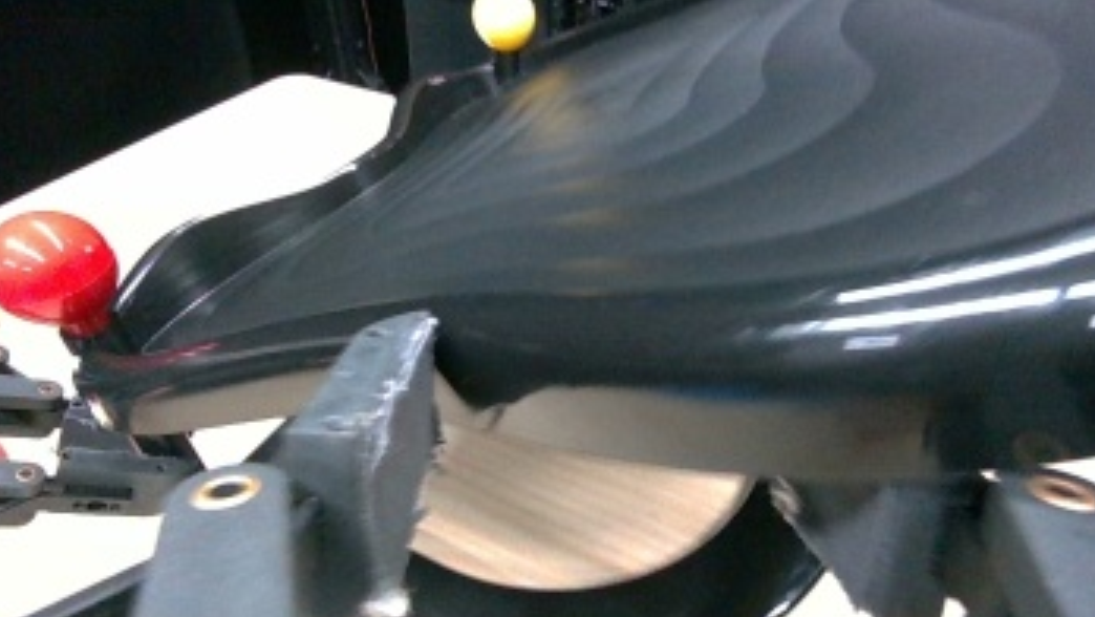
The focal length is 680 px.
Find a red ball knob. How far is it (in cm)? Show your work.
Pixel: (45, 256)
Edges: (31, 320), (70, 214)
Apparent size = sqrt((70 - 31)**2 + (320 - 214)**2) = 113 px
Real size ~ 3.2 cm
Depth = focal length * real size / apparent size = 680 * 3.2 / 113 = 19.3 cm
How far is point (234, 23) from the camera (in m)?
1.311
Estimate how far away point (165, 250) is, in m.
0.247
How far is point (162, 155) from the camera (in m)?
0.532
